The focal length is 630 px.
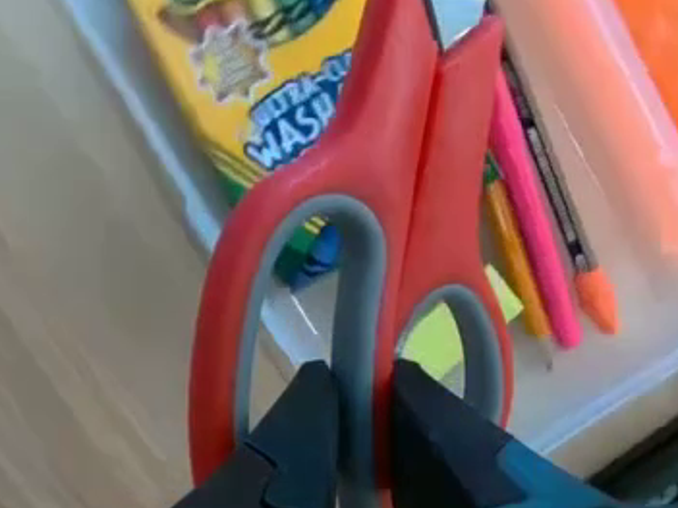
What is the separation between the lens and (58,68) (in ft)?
0.641

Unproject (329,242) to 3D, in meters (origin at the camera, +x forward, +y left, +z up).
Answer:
(0.183, 0.003, 0.003)

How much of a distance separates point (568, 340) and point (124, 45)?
180 mm

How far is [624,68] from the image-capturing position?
230 mm

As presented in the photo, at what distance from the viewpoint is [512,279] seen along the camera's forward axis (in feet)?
0.732

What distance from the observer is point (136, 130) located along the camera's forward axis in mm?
201

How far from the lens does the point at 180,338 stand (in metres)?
0.206

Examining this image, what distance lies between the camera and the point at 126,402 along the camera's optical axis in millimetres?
203

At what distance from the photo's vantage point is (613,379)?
0.776ft

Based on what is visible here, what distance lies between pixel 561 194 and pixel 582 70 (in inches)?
1.73

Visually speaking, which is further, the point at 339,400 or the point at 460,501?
the point at 339,400

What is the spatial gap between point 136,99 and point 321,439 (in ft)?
0.519

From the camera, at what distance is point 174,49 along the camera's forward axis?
17.4 centimetres

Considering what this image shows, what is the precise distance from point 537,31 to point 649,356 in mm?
125

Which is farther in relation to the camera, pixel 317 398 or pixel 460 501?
pixel 317 398

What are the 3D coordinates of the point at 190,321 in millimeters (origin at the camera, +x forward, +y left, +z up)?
(206, 50, -23)
